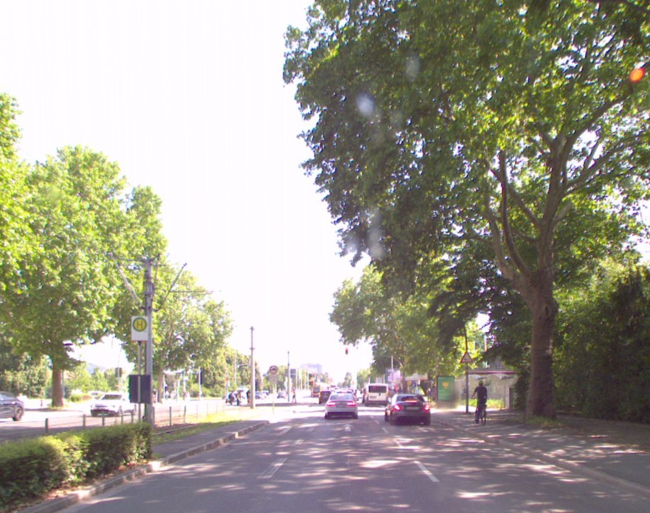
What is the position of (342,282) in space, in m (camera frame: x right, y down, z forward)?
(2.02, 3.15, 70.26)

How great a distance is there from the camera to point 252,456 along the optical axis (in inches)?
551

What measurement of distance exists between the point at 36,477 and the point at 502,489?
706 cm

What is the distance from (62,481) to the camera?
29.8ft

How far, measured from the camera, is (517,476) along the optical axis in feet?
34.0

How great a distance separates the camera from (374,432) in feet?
71.9

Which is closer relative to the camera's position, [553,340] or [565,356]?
[553,340]

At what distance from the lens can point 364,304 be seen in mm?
66617

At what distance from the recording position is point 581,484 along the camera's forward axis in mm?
9558

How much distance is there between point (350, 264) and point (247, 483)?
1828cm

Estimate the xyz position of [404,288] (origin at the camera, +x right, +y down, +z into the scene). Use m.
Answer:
(3.65, 1.50, 27.54)

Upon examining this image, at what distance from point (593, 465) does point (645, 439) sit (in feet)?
19.1

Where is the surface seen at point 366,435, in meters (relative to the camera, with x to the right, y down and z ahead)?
(1.44, 6.12, 20.07)

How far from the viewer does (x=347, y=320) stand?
66.4 m

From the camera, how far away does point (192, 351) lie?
76579 mm

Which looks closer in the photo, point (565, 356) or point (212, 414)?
point (565, 356)

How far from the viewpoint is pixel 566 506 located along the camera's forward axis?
753 cm

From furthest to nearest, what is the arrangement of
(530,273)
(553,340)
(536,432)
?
(530,273) → (553,340) → (536,432)

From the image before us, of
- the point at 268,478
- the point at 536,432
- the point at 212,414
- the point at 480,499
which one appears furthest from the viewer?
the point at 212,414

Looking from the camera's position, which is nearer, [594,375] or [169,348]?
[594,375]

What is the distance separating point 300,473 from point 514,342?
77.5 ft

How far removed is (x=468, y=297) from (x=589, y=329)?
13440 millimetres

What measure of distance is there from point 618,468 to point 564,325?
61.1 feet
